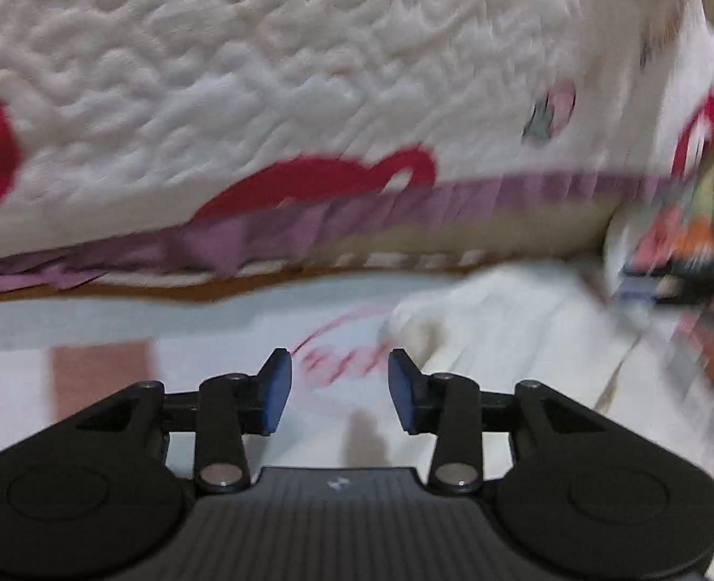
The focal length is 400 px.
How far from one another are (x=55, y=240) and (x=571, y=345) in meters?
0.423

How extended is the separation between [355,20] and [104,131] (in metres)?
0.158

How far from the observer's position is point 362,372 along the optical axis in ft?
0.916

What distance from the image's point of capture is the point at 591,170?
1.374 feet

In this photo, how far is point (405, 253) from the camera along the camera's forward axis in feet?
1.272

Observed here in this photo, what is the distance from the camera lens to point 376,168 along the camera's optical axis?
28.8 centimetres

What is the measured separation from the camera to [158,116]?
186mm

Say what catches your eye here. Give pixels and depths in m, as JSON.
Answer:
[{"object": "mat", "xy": [11, 363], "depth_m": 0.167}, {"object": "white fleece garment", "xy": [509, 326], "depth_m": 0.310}, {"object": "purple frill", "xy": [386, 202], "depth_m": 0.320}, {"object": "quilted white bedcover", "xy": [279, 68], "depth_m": 0.201}]

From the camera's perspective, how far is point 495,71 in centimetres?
26.8

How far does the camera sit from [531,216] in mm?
440

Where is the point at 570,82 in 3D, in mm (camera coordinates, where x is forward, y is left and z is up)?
(311, -212, 197)

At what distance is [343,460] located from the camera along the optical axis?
0.223 metres

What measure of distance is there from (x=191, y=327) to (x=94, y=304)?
0.070 meters

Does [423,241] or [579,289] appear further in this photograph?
[579,289]

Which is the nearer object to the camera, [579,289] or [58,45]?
[58,45]

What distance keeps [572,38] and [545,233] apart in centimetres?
27.5

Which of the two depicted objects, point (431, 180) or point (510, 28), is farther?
point (431, 180)

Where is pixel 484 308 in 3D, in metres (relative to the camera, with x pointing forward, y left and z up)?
(0.324, -0.107, -0.016)
